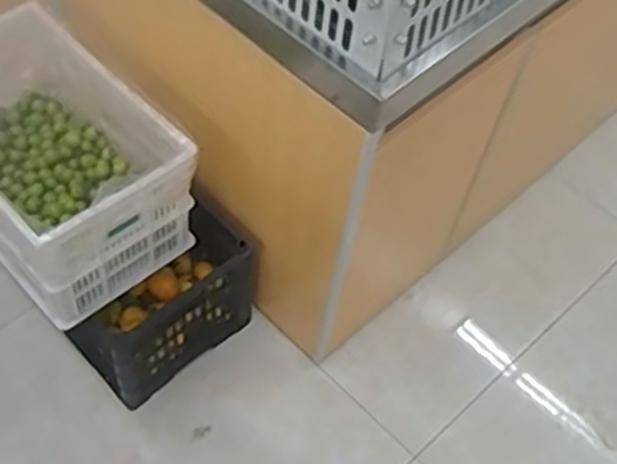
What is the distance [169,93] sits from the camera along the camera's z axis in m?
1.470

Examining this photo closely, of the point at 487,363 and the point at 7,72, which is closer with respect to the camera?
the point at 7,72

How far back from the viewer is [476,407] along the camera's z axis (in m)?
1.650

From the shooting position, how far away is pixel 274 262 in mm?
1492

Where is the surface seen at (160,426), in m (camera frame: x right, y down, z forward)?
(-0.298, 0.392, 1.555)

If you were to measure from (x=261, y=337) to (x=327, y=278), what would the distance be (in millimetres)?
304

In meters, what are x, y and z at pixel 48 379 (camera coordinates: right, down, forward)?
(-0.536, 0.303, 1.575)

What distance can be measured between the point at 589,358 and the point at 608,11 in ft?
2.286

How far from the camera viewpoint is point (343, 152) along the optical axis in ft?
4.269

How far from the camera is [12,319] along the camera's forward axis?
1612 mm

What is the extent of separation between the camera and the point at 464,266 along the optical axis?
1.838m

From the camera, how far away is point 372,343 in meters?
1.702

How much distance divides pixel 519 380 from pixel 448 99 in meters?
0.717

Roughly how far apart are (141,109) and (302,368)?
2.080 feet

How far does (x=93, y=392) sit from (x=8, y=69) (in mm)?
655

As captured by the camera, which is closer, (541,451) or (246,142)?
(246,142)

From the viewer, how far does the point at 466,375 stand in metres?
1.686

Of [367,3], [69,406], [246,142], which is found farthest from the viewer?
[69,406]

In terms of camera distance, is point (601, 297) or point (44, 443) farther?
point (601, 297)

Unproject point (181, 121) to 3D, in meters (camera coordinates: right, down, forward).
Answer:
(-0.236, -0.204, 1.472)

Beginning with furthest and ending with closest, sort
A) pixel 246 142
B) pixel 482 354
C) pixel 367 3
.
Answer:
pixel 482 354 > pixel 246 142 > pixel 367 3

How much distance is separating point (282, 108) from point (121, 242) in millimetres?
346

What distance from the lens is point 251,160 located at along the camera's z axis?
141.3 centimetres
